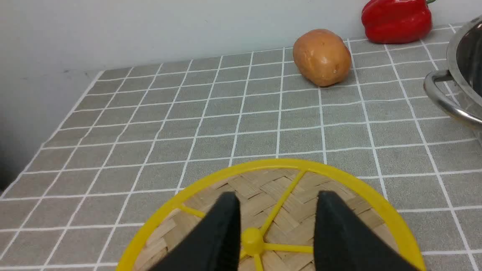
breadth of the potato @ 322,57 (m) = 0.061
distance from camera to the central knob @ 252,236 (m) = 0.253
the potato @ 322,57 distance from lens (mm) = 423
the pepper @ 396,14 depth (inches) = 18.7
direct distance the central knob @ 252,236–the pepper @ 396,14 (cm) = 35.3
